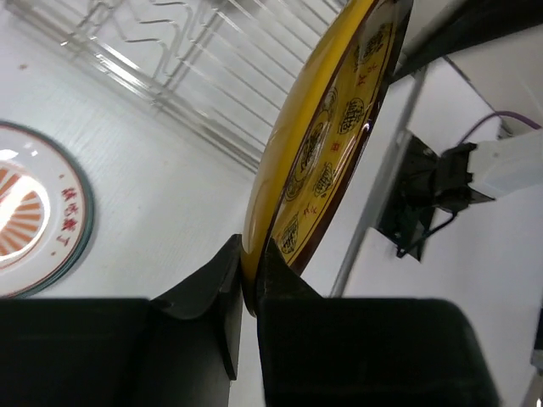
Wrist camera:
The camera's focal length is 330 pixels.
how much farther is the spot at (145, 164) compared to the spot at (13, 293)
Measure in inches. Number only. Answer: 3.5
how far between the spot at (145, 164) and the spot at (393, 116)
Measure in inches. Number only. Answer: 17.1
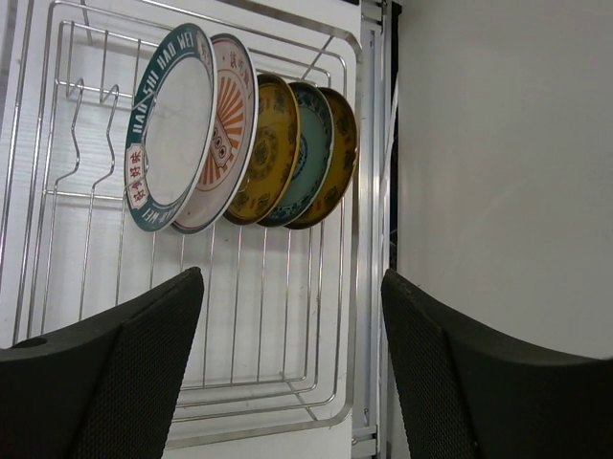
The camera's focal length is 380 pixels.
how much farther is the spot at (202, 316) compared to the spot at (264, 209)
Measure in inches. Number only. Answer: 2.8
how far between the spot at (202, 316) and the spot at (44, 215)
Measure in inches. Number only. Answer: 7.4
